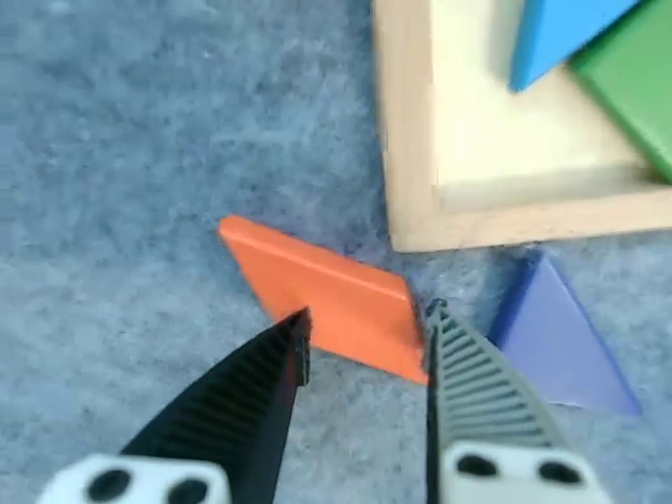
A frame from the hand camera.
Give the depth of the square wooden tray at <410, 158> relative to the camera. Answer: 9.6 centimetres
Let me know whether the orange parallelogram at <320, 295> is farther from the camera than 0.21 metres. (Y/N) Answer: N
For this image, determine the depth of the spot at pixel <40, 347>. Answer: 13.9 centimetres
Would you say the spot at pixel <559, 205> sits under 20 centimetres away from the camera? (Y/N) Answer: Y
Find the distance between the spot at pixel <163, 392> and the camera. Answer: 14.6 centimetres
